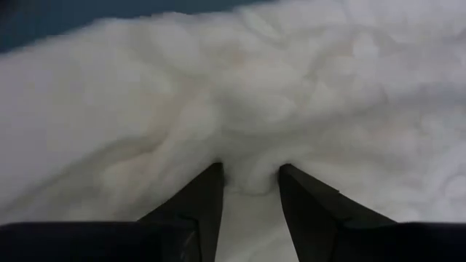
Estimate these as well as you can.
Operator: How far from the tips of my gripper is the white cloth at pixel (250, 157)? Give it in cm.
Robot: 0.9 centimetres.
